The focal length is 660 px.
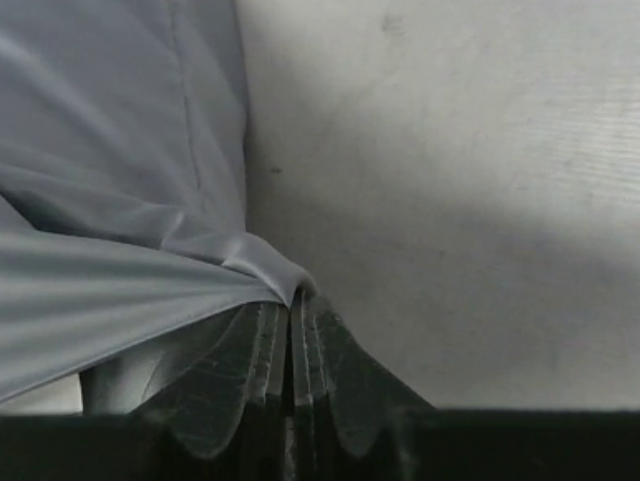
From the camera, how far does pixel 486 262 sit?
0.329 m

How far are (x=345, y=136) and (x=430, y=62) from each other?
72mm

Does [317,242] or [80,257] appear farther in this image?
[317,242]

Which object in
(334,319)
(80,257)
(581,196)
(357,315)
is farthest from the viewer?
(357,315)

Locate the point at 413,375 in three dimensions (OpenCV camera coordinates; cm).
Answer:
(5.1, 7.4, 36.4)

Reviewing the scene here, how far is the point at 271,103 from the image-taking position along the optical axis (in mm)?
449

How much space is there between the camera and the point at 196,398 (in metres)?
0.083

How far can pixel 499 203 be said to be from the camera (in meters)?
0.323

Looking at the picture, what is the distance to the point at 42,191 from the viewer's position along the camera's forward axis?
0.248 m

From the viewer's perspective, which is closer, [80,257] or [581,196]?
[80,257]

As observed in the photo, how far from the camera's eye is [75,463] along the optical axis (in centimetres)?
3.2

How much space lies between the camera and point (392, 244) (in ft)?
1.223

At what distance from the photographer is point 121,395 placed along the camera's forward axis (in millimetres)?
195

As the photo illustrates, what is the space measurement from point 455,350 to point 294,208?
148 mm

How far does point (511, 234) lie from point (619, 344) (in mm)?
68

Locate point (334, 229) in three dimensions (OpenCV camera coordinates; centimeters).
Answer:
(0.9, -0.7, 40.6)

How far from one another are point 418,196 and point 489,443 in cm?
33.1

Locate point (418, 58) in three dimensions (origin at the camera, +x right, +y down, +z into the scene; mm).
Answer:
(54, -99, 356)

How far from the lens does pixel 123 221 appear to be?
0.233 metres

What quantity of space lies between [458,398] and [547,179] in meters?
0.121

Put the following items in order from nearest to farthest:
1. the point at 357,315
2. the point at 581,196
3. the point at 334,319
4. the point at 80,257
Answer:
the point at 334,319, the point at 80,257, the point at 581,196, the point at 357,315

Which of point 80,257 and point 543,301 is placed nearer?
point 80,257

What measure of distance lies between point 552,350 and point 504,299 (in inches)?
1.29
